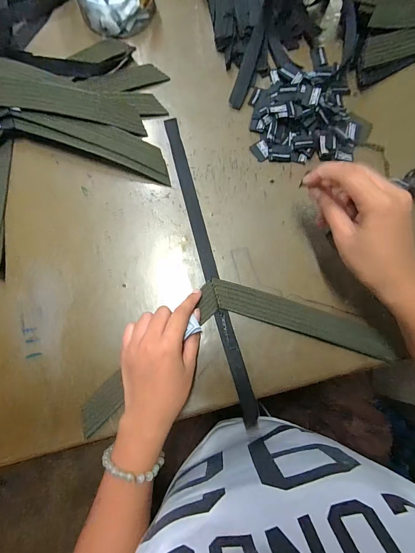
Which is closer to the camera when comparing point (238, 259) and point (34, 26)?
point (238, 259)

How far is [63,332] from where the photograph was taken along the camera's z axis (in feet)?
1.122

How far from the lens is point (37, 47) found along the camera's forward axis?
401 mm

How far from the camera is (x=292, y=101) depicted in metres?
0.385

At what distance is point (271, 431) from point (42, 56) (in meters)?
0.552

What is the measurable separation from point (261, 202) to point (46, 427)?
0.356 m

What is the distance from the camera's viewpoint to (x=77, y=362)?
333 mm

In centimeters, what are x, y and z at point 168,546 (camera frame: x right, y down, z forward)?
(-2.9, 20.3, 21.6)

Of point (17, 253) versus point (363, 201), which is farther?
point (17, 253)

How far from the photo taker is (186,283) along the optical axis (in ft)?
1.157

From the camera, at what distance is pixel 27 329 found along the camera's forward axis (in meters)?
0.338

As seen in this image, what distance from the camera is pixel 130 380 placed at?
0.296m

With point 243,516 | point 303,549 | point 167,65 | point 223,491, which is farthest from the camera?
point 167,65

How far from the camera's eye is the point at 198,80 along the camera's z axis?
412 mm

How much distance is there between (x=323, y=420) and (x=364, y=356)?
0.162 metres

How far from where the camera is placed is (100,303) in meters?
0.351

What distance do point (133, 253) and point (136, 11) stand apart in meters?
0.308

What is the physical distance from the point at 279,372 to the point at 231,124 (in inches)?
12.23

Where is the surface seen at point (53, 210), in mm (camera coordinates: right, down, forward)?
(-187, -79, 368)

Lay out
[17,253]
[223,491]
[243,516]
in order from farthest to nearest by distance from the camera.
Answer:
[17,253] → [223,491] → [243,516]

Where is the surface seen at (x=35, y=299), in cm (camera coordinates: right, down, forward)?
(-20.1, 2.8, 34.8)

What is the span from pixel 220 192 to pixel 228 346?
0.611 ft

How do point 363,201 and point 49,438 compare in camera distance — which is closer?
point 363,201
